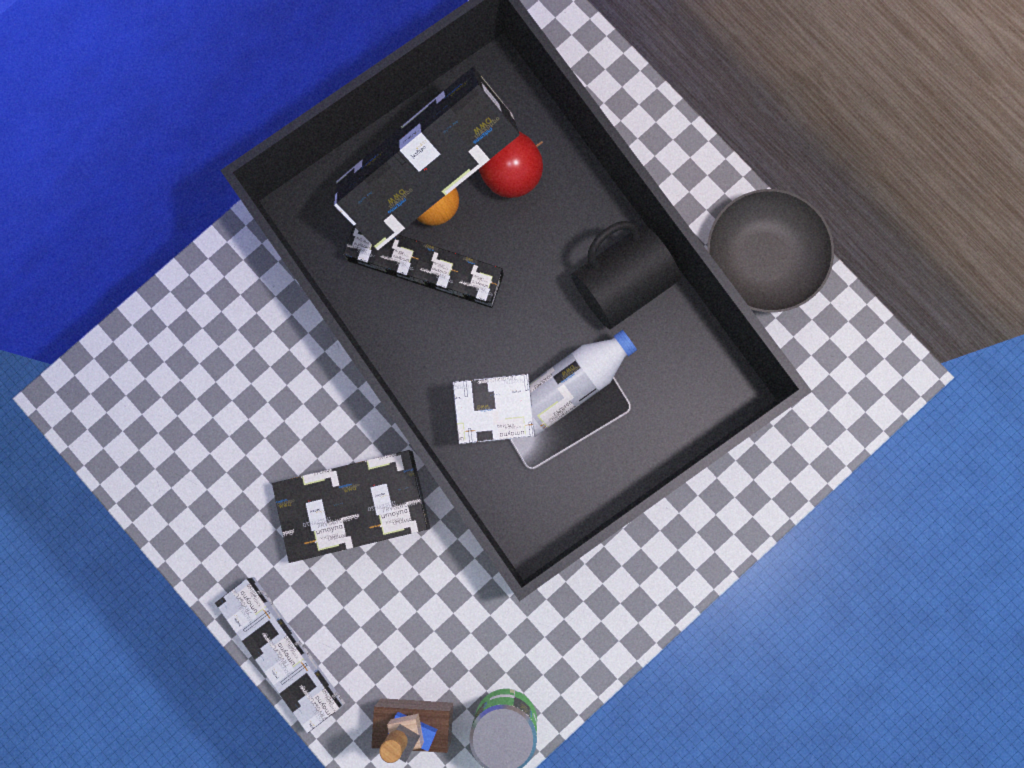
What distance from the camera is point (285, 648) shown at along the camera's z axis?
125.2 centimetres

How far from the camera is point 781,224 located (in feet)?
4.343

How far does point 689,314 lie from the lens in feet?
4.324

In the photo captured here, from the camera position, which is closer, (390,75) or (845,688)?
(390,75)

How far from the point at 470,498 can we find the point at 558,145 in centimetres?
45.7

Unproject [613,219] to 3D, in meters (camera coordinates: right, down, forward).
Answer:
(0.127, -0.206, 1.334)

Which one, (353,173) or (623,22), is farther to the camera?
(623,22)

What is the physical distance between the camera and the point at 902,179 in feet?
4.018

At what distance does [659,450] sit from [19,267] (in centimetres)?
83.3

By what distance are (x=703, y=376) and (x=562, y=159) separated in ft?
1.067

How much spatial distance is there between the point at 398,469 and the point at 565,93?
49.4 cm

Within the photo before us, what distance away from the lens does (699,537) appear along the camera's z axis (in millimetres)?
1290

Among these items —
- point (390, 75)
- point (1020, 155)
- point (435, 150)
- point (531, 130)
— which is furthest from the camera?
point (531, 130)

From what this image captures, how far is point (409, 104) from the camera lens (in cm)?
135.8

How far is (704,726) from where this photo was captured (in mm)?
1914

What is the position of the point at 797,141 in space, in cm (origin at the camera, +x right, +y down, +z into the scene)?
(36.8, -31.2, 137.3)

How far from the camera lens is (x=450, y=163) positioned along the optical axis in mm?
1189
